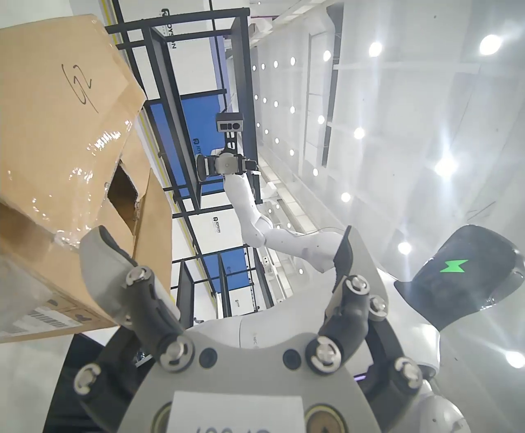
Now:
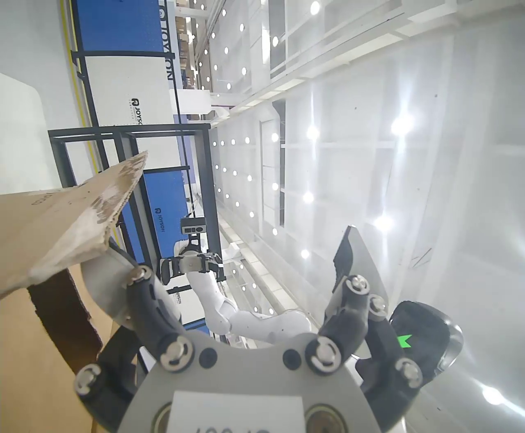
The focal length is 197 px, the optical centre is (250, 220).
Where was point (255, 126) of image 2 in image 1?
[303, 41]
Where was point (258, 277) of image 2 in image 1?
[293, 218]
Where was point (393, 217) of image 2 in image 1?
[459, 161]
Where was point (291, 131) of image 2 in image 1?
[348, 46]
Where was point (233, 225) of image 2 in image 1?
[271, 164]
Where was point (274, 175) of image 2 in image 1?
[321, 105]
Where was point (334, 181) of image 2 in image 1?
[395, 112]
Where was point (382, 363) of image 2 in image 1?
on the gripper
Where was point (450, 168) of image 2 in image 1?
out of view
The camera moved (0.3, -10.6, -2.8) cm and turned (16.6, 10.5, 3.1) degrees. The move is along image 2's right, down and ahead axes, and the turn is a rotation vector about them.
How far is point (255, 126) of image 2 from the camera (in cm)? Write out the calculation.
Same point in image 1: (303, 41)
Lens distortion: too large to triangulate
Depth ≈ 584.9 cm
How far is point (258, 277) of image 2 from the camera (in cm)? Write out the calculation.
Same point in image 1: (293, 218)
Lens distortion: small
Corrected for the turn = (293, 218) rotated by (-16.6, -10.5, -3.1) degrees = (258, 275)
Parallax in y = 275 − 277 = -2 px, too small to triangulate
Depth ≈ 645.1 cm
